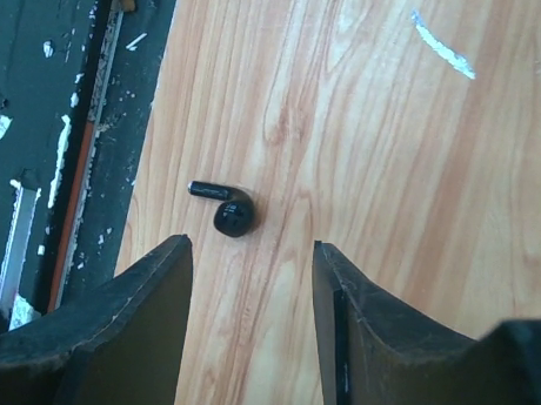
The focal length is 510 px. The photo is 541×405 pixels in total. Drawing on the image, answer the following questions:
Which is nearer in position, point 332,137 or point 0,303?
point 332,137

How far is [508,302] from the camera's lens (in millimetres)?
179

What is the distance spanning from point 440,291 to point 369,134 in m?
0.064

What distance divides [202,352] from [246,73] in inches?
4.59

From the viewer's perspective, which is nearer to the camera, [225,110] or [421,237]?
[421,237]

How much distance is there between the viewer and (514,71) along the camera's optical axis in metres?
0.178

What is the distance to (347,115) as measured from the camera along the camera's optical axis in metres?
0.194

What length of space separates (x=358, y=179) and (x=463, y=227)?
1.65 inches

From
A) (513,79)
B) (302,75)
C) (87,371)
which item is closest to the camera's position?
(87,371)

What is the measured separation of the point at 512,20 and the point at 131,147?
0.558ft

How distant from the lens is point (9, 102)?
23.6 centimetres

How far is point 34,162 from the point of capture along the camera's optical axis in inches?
9.17

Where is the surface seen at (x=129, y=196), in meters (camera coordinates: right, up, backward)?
(-0.067, 0.003, -0.242)

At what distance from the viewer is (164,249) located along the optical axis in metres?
0.132

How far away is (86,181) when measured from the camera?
9.70 inches

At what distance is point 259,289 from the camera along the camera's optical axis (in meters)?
0.204

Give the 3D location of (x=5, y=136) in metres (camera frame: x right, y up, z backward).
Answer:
(-0.125, 0.031, -0.236)

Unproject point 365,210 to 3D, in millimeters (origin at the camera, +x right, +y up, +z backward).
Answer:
(36, -3, -192)

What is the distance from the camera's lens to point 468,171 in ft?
0.597

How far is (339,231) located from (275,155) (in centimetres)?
3.9

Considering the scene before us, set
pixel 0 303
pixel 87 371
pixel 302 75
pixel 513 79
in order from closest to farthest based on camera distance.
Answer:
pixel 87 371, pixel 513 79, pixel 302 75, pixel 0 303

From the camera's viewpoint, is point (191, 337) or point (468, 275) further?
point (191, 337)

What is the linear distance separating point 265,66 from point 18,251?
5.66 inches
